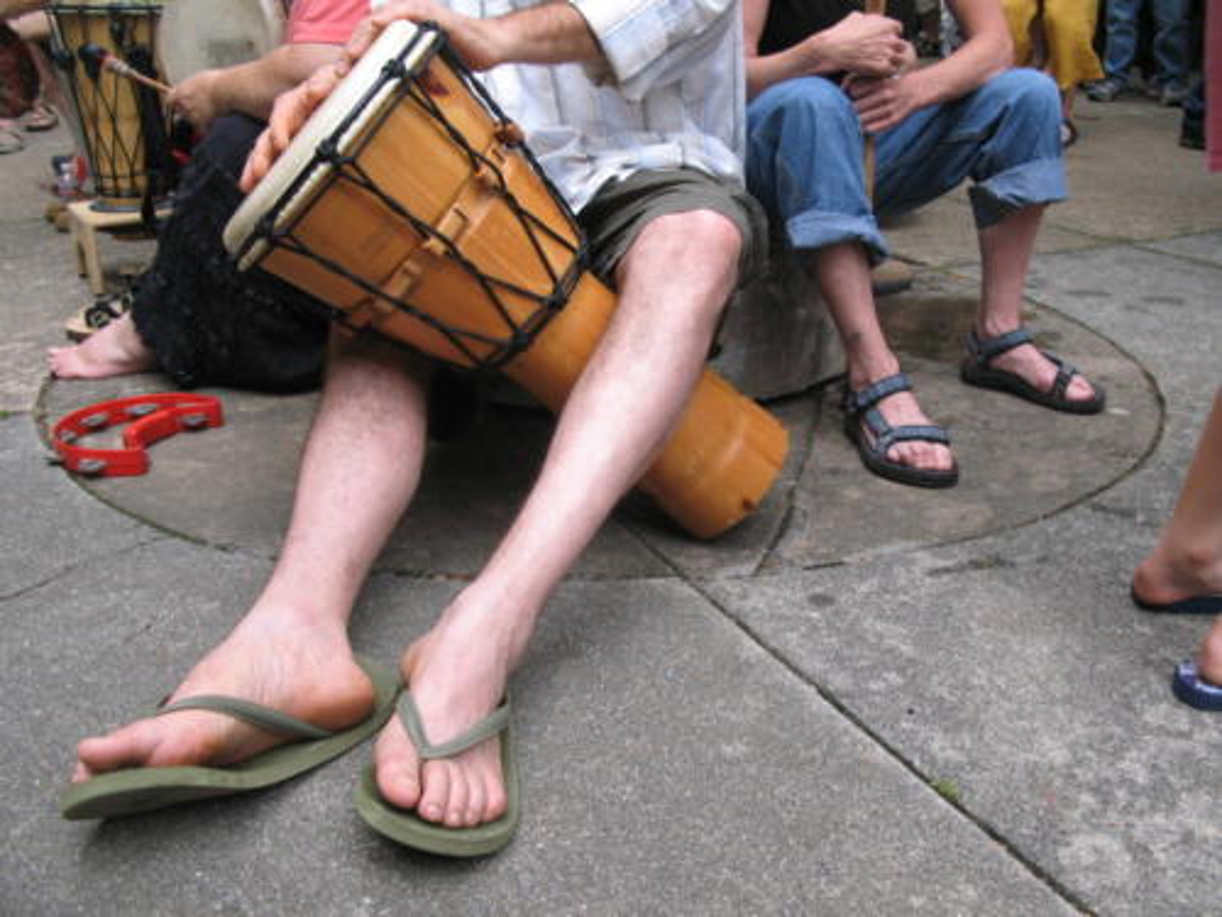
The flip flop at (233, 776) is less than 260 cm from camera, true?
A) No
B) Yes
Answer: B
